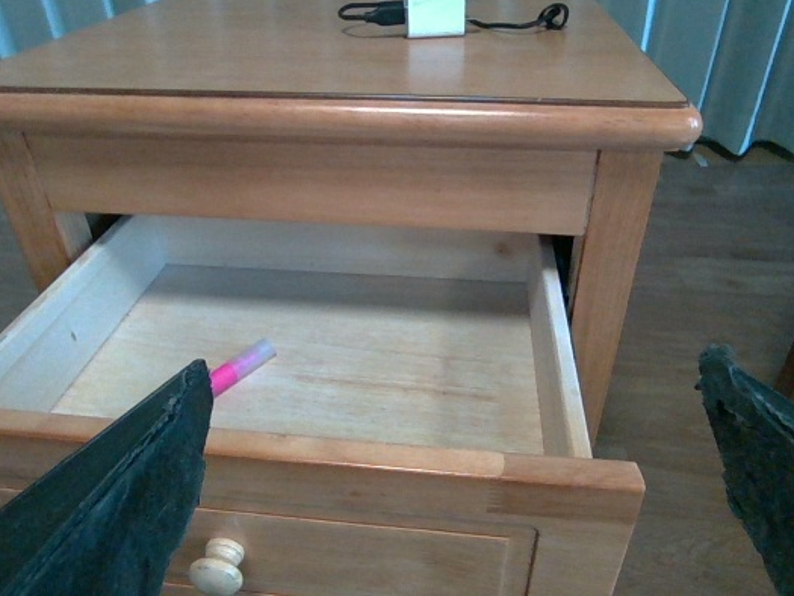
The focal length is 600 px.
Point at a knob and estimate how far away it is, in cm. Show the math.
Location: (224, 557)
Opposite edges: (191, 567), (236, 567)
Apparent size = 236 - 191 = 45 px
Physical size ≈ 2.1 cm
Distance = focal length × physical size / apparent size = 600 × 2.1 / 45 = 28.0 cm
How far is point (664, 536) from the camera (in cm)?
63.3
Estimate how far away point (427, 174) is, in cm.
37.7
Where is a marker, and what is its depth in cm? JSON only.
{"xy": [262, 353], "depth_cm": 45.4}
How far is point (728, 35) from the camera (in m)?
1.433
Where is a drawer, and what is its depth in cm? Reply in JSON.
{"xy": [406, 451], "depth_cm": 25.2}
